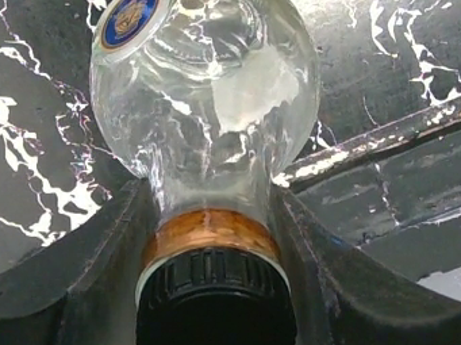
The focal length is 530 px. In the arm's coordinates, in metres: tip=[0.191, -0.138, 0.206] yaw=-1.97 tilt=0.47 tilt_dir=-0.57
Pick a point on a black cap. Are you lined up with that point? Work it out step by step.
Black cap: at (215, 322)
Spot straight below the gripper: (209, 196)
Gap right in the image ≈ -0.003 m
Gap up in the image ≈ 0.004 m
Image right, in the arm's axes = (cos(yaw), sin(yaw)) = (cos(-1.97), sin(-1.97)) = (-0.389, -0.921)
Image up, in the arm's axes = (-sin(yaw), cos(yaw)) = (0.921, -0.389)
Move = gap right * image right + gap up * image up = -0.003 * (-0.389, -0.921) + 0.004 * (0.921, -0.389) = (0.005, 0.001) m
Goal = tip + move = (0.191, -0.138) + (0.005, 0.001) = (0.196, -0.137) m
Length of the move = sqrt(0.005^2 + 0.001^2) = 0.005 m
Lined up (within 0.02 m)? 0.005 < 0.02, so yes
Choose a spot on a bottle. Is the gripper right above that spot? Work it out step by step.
Bottle: at (206, 66)
Spot straight below the gripper: (209, 196)
Gap right in the image ≈ 0.000 m
Gap up in the image ≈ 0.031 m
Image right, in the arm's axes = (cos(yaw), sin(yaw)) = (cos(-1.97), sin(-1.97)) = (-0.389, -0.921)
Image up, in the arm's axes = (-sin(yaw), cos(yaw)) = (0.921, -0.389)
Move = gap right * image right + gap up * image up = 0.000 * (-0.389, -0.921) + 0.031 * (0.921, -0.389) = (0.029, -0.012) m
Goal = tip + move = (0.191, -0.138) + (0.029, -0.012) = (0.220, -0.150) m
Length of the move = sqrt(0.029^2 + (-0.012)^2) = 0.031 m
Lined up (within 0.02 m)? 0.031 >= 0.02, so no
